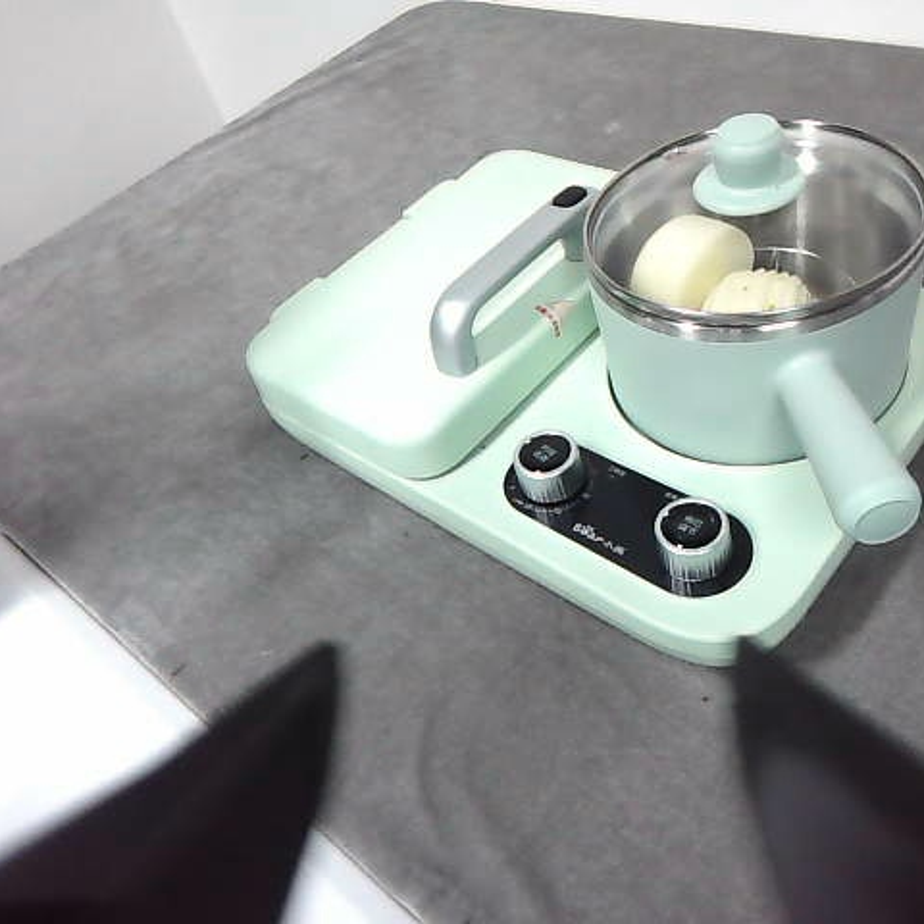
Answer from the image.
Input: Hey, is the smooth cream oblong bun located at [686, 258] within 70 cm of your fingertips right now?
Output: Yes
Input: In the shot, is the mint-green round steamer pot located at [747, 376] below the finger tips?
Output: No
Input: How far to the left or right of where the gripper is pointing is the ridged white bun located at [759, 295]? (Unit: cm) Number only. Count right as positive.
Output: +10.6
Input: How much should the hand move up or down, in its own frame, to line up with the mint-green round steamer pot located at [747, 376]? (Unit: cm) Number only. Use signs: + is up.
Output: -3.0
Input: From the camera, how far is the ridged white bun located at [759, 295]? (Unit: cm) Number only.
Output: 40.7
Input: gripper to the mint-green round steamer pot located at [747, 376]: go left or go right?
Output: right
